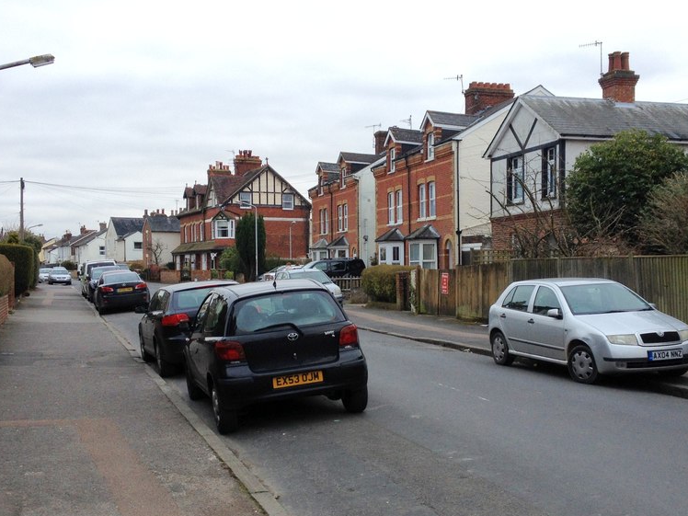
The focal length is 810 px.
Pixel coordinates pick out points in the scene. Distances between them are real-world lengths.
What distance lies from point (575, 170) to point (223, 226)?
160 feet

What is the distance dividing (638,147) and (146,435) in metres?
18.4

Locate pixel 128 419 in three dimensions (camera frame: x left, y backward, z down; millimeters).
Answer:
(2549, -9585, 1916)

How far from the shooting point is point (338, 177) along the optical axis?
182 feet

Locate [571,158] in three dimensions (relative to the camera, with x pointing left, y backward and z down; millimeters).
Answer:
(-7904, -27934, -3448)

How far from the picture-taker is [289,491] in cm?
654

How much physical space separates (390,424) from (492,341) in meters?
5.87

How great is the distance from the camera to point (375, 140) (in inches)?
2138

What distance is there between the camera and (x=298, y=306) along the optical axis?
924 centimetres

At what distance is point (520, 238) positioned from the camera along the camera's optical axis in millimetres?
21773

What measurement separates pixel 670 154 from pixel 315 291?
1714 centimetres

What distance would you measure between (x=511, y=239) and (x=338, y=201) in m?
28.1

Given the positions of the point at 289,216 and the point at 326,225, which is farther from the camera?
the point at 289,216

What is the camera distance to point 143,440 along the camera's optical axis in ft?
27.8

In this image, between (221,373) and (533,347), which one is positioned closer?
(221,373)

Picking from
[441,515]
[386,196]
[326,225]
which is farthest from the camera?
[326,225]

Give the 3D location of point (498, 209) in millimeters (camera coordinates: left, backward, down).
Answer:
(-6331, -33083, -2001)

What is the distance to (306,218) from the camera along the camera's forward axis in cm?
7107

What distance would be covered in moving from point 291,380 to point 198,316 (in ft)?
8.02

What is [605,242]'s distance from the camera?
19894 millimetres

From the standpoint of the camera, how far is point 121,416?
9817mm

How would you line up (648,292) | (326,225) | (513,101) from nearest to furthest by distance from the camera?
(648,292) → (513,101) → (326,225)
